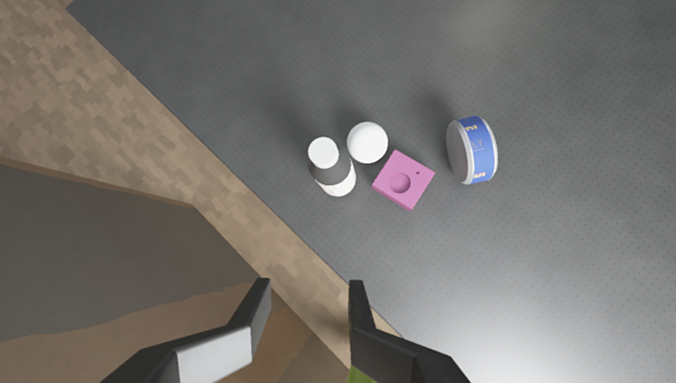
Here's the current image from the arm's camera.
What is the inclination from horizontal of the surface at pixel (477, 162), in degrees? 36°
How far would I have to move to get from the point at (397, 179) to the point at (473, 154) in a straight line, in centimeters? 10.6 cm
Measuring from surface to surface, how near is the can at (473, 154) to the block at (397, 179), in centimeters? 2.9 cm
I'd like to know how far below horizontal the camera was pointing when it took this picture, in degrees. 77°
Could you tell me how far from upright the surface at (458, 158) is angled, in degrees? 0°
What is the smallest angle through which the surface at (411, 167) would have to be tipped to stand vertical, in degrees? 89°
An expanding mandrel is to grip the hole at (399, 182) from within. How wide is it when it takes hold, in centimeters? 3.0 cm
